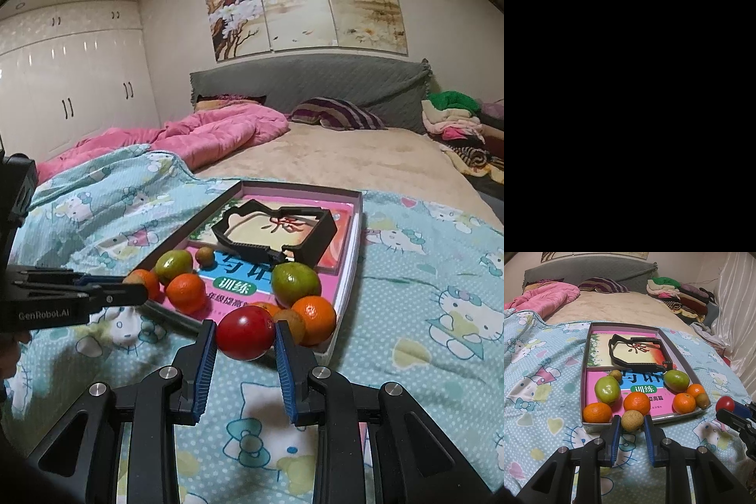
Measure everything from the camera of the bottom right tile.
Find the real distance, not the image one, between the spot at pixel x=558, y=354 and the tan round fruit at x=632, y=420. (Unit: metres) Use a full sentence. As the crow flies, the spot at pixel x=558, y=354 to the tan round fruit at x=632, y=420 is 0.214m.
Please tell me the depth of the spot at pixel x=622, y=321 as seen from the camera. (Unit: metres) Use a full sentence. From the lens, the spot at pixel x=622, y=321 is about 0.443m away.
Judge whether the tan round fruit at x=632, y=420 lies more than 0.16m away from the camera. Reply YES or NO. NO
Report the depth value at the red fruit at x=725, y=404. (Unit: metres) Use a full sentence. The range from the camera to the red fruit at x=725, y=404 is 0.113m.
